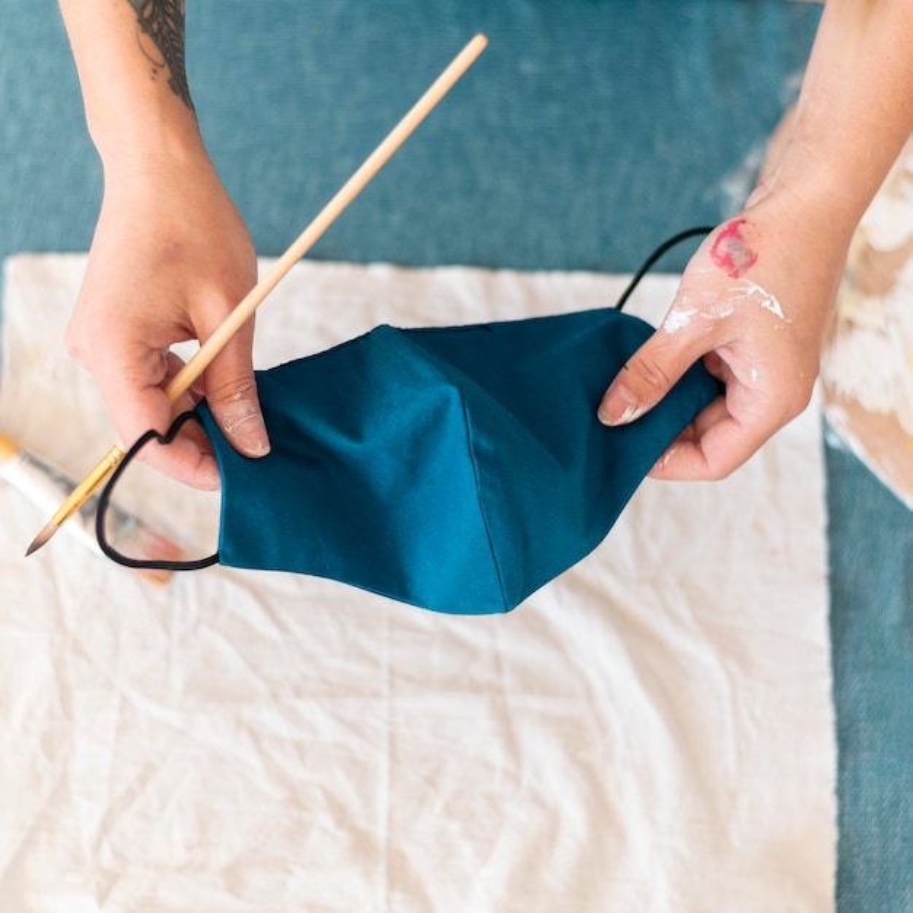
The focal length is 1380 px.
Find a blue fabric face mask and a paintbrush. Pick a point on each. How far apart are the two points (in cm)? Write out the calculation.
Blue fabric face mask: pixel (441, 458), depth ≈ 57.1 cm
Paintbrush: pixel (274, 276), depth ≈ 53.3 cm
Gap in the image plane ≈ 9.5 cm
Depth gap = 57.1 - 53.3 = 3.8 cm
Straight-line distance = √(gap in the image plane² + depth gap²) = √(9.5² + 3.8²) = 10.2 cm
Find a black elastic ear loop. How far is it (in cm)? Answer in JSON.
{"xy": [110, 492], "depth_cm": 53.8}
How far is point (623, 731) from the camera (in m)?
0.709
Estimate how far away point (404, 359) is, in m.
0.577
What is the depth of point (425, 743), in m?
0.703
